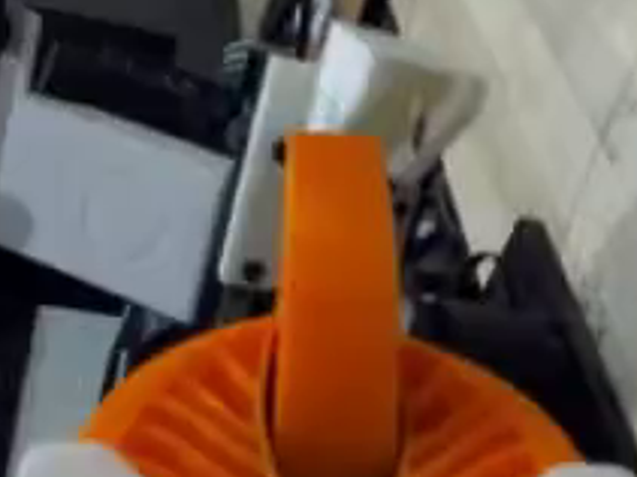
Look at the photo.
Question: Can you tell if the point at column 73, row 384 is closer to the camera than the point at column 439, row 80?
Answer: no

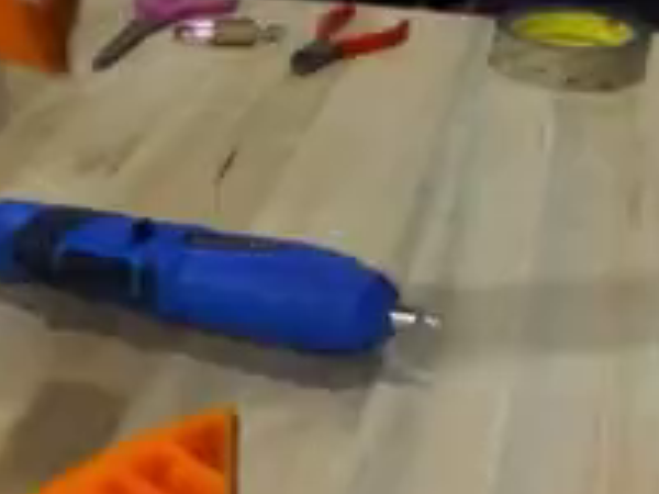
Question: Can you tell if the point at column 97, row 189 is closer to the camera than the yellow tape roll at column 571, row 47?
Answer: yes

